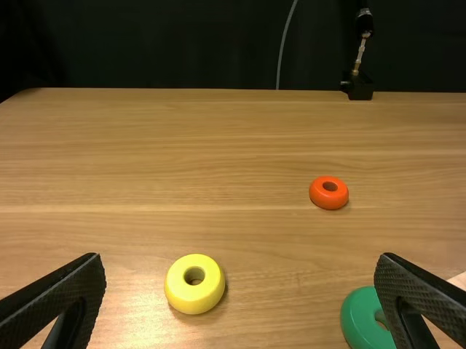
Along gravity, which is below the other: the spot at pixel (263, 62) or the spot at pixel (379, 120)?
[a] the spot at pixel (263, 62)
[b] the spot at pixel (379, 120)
b
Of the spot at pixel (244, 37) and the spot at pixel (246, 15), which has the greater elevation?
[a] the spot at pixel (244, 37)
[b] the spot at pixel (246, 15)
b
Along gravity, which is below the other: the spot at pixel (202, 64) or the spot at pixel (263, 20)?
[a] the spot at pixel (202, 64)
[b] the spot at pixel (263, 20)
a
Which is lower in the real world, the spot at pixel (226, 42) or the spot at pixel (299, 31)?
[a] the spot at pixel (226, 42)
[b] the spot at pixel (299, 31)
a
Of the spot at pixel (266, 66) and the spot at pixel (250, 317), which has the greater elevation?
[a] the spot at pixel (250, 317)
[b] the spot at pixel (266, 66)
b
